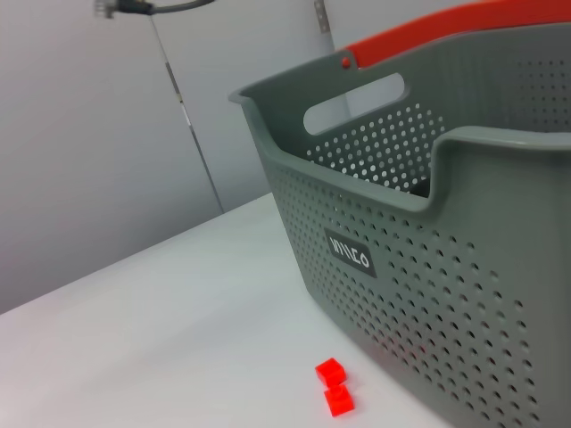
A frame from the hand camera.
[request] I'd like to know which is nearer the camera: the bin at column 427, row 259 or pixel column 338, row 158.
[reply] The bin at column 427, row 259
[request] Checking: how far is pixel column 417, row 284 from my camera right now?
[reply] 27.4 centimeters
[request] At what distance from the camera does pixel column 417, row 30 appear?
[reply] 49.6 centimeters
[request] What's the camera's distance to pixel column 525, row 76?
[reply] 46.5 centimeters
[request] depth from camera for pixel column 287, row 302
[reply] 49.7 centimeters
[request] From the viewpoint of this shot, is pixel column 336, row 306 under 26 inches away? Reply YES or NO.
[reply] YES
